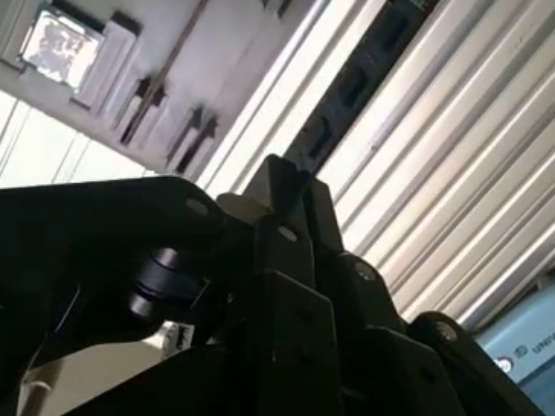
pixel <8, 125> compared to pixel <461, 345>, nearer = pixel <461, 345>
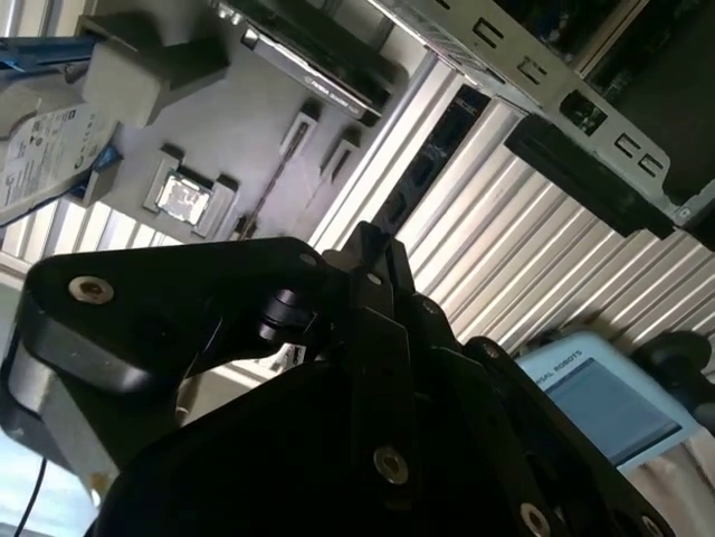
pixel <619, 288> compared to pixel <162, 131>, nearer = pixel <162, 131>
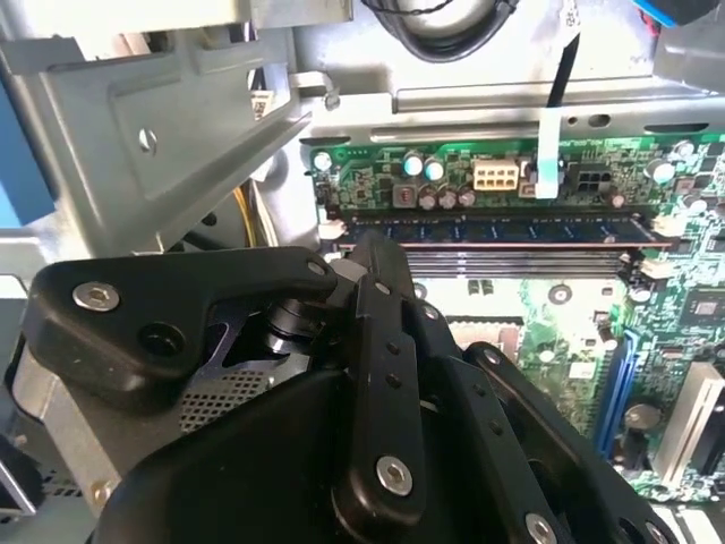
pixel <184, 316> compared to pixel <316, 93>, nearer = pixel <184, 316>
